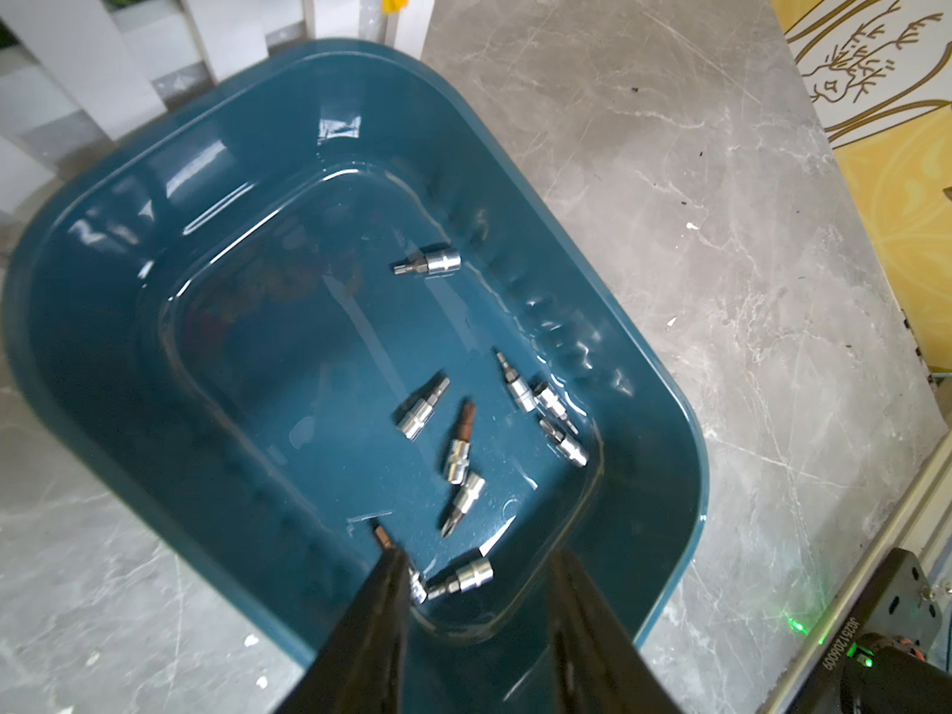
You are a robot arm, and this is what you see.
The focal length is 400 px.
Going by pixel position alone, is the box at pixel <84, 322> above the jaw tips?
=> Yes.
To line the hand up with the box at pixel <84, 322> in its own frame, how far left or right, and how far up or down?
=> It's 12.5 centimetres left and 3.7 centimetres up in the gripper's frame.
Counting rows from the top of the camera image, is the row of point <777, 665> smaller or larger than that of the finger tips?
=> The row number is larger for point <777, 665>.
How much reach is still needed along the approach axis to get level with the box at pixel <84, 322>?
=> It's 5.5 centimetres.
